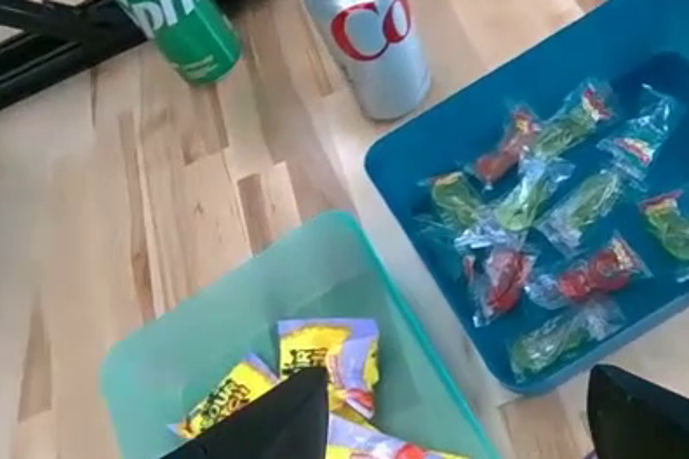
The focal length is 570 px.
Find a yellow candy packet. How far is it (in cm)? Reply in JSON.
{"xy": [249, 381], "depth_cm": 37.2}
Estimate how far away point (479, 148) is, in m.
0.398
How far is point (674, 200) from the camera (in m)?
0.347
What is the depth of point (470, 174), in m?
0.399
